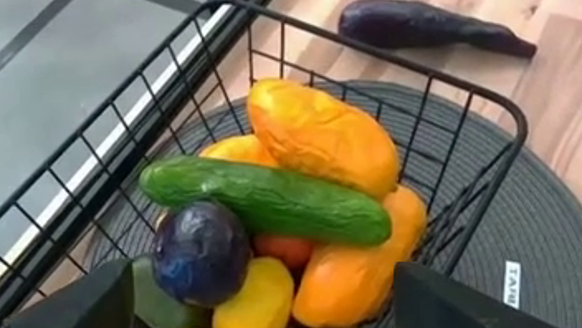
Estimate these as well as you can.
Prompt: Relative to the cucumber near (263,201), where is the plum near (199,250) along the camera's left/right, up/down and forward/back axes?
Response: Left by 38mm / down by 28mm / back by 27mm

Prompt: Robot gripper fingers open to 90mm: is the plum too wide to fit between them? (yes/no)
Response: No

